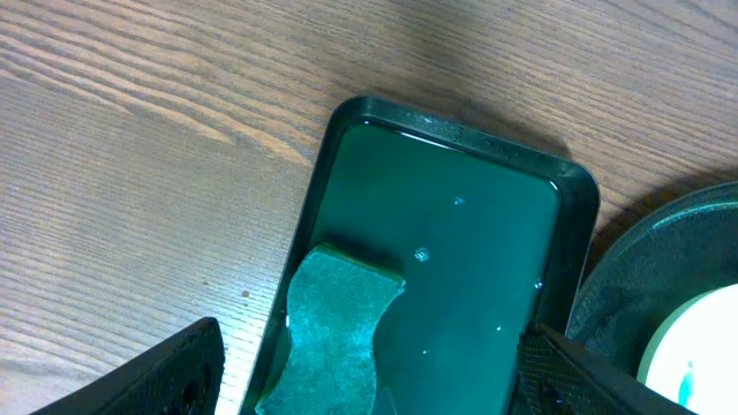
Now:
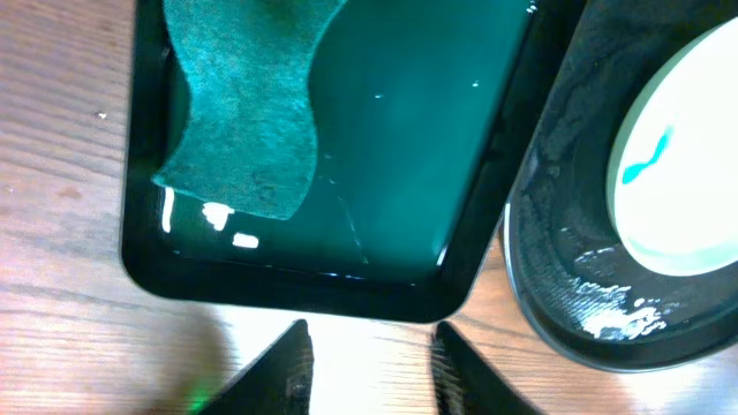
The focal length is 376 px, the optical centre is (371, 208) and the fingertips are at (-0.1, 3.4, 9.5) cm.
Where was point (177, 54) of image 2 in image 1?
[288, 318]
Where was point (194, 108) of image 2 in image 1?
[292, 355]
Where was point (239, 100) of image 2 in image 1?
[325, 355]
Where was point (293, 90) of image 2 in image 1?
[363, 345]
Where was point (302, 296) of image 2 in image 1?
out of view
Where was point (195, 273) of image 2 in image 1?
out of view
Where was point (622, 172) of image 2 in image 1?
out of view
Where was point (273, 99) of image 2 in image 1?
[348, 353]
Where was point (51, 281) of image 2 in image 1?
out of view
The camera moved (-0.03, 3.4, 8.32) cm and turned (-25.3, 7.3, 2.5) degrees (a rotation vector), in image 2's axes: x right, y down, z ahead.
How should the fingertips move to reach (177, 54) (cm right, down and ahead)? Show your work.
In image 1: (288, 318)
Lens distortion: small
With the camera's turn undone = (288, 318) rotated by (25.3, -7.3, -2.5) degrees = (240, 154)
Parallax in y = 154 - 54 = 100 px
Pixels from centre = 154 - 208 = -54 px
Depth = (focal length * move down - pixels from centre * move ahead) / parallax = (376 * 3.4 - (-54) * 8.32) / 100 = (1278.4 - (-449.28)) / 100 = 1727.68 / 100 = 17.3 cm
Right of the camera ~ -9.1 cm
Down from the camera ~ -7.2 cm
From the fingertips = (right, down, depth) - fingertips = (-9.1, -7.2, 17.3) - (-0.1, 3.4, 9.5) = (-9.0, -10.6, 7.8) cm
Between the fingers? no
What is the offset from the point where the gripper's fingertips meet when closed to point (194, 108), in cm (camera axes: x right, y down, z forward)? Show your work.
In image 1: (292, 355)
Lens distortion: small
With the camera's turn undone = (292, 355) rotated by (25.3, -7.3, -2.5) degrees = (250, 188)
Parallax in y = 188 - 108 = 80 px
Pixels from centre = 188 - 208 = -20 px
Depth = (focal length * move down - pixels from centre * move ahead) / parallax = (376 * 3.4 - (-20) * 8.32) / 80 = (1278.4 - (-166.4)) / 80 = 1444.8 / 80 = 18.1 cm
Right of the camera = (x - centre x) * depth / focal length = (194 - 371) * 18.1 / 376 = -8.5 cm
Down from the camera = (y - centre y) * depth / focal length = (108 - 208) * 18.1 / 376 = -4.8 cm
From the fingertips = (right, down, depth) - fingertips = (-8.5, -4.8, 18.1) - (-0.1, 3.4, 9.5) = (-8.4, -8.2, 8.6) cm
Between the fingers? no
